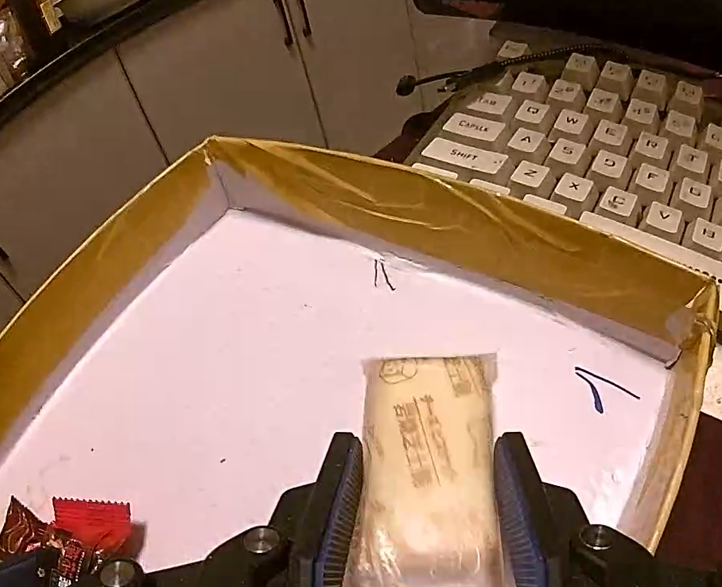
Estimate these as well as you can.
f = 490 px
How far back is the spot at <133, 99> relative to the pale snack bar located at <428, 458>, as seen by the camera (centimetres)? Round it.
64 centimeters.
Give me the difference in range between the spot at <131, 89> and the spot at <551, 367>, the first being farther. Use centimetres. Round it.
61 centimeters.
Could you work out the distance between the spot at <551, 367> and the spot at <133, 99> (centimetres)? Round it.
86 centimeters.
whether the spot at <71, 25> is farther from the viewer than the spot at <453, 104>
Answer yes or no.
Yes.
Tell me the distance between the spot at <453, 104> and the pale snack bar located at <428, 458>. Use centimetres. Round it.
17 centimeters.
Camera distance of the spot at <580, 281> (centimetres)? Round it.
15 centimeters.
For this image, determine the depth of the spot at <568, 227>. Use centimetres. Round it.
14 centimeters.
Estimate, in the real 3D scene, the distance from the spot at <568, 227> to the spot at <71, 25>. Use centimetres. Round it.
91 centimeters.
